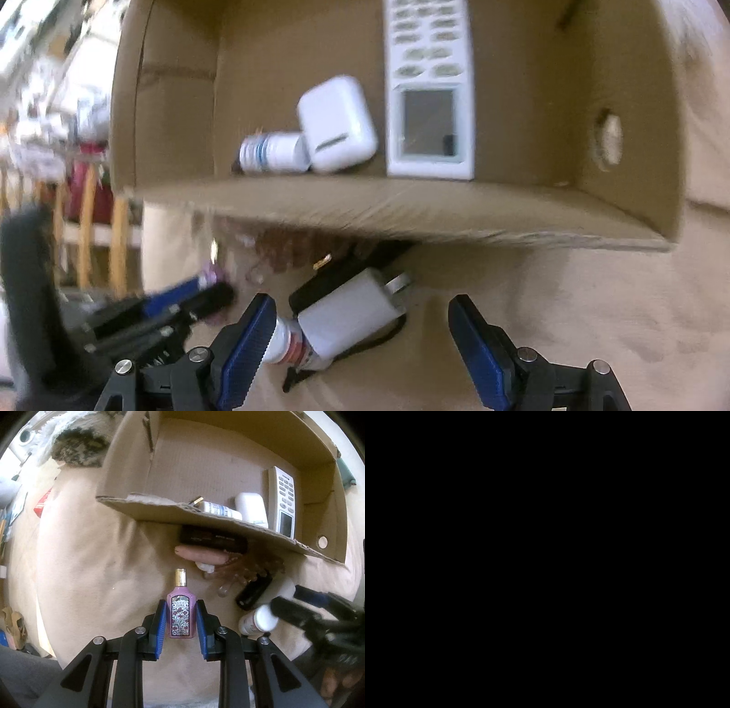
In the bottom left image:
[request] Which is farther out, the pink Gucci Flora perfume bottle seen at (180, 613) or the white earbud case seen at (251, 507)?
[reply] the white earbud case
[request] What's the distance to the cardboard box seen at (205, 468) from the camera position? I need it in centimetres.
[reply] 14.5 centimetres
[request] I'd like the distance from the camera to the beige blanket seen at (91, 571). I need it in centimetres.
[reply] 12.7 centimetres
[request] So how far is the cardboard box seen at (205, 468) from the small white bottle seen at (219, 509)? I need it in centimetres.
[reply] 7.0 centimetres
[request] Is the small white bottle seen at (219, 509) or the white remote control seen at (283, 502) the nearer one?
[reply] the small white bottle
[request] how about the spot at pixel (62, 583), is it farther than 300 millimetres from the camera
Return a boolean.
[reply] false
